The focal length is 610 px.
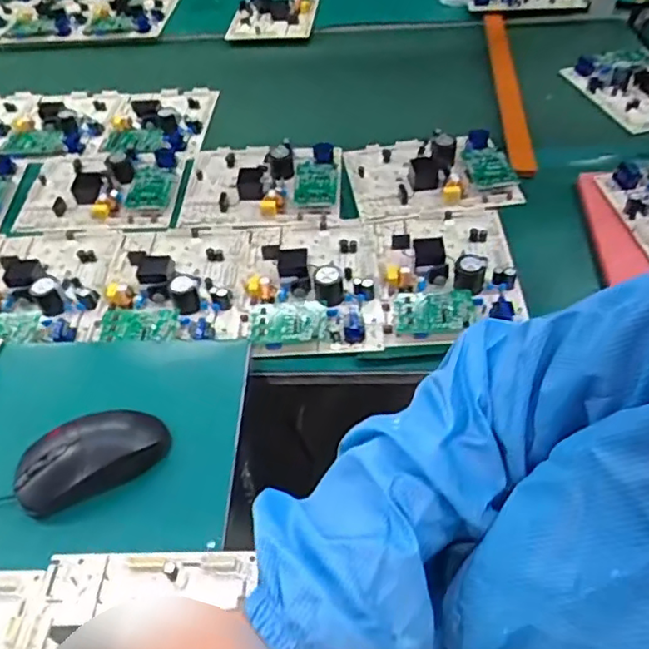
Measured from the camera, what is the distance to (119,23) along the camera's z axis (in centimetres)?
105.1

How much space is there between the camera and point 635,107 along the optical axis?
820mm

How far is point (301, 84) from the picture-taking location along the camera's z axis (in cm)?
106.6

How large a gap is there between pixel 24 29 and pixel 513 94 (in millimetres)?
830

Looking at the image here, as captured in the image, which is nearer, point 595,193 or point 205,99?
point 595,193

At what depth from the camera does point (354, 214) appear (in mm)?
695

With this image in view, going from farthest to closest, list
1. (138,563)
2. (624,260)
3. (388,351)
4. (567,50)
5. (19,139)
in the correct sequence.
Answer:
(567,50), (19,139), (624,260), (388,351), (138,563)

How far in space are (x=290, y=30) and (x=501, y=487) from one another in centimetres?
91.3

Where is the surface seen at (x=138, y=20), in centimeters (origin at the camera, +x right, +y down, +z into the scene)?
(-32.2, -52.7, 105.5)

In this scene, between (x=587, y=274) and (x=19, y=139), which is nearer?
(x=587, y=274)

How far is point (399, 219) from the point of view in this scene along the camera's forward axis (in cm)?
68.1

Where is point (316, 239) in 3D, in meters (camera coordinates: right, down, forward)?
(-0.009, -0.094, 0.671)

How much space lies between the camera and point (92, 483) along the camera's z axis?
449 mm

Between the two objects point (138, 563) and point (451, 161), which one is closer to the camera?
point (138, 563)

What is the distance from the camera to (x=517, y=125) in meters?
0.900

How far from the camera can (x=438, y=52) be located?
3.390 ft

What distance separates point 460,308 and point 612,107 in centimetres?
46.8

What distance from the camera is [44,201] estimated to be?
735 mm

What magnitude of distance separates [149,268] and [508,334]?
1.234 ft

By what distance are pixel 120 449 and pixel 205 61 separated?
32.43 inches

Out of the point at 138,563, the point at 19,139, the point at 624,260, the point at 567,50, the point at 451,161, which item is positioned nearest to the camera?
the point at 138,563

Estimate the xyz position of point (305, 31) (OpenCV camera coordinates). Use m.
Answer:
(-0.032, -0.495, 1.027)

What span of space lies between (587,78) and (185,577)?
2.797 ft
